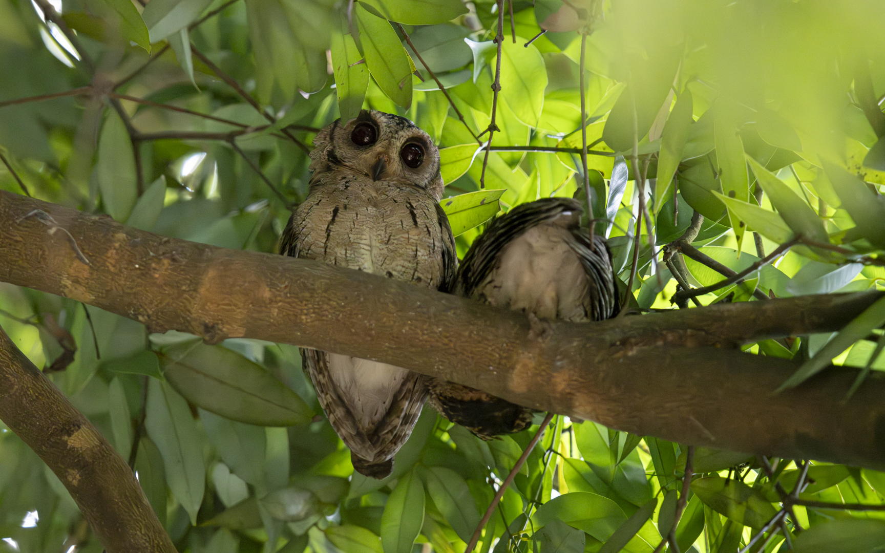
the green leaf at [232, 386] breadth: 1.5 inches
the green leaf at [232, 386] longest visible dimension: 3.9 inches
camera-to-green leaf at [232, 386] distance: 18.9 inches
